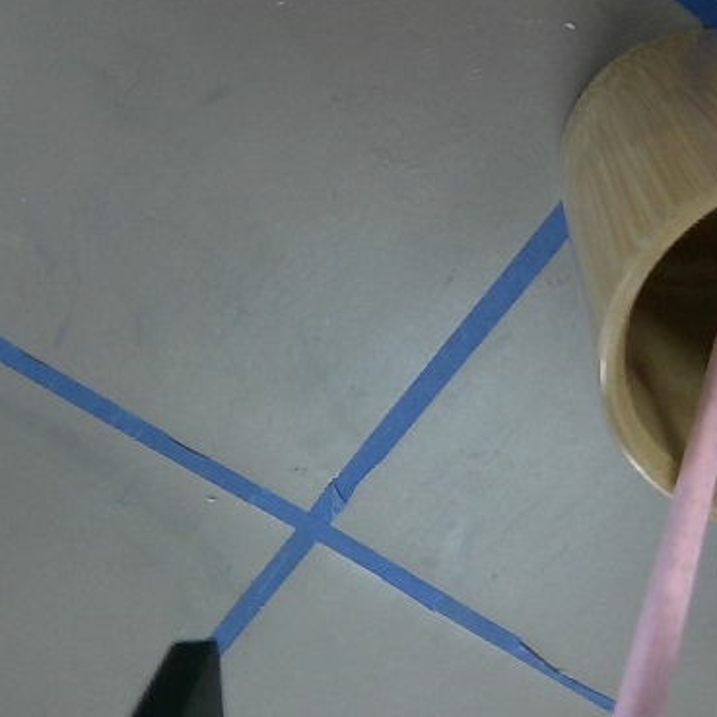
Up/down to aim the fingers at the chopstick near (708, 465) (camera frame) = up
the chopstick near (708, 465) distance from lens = 18.2 cm
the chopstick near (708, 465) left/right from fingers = right by 4.5 cm
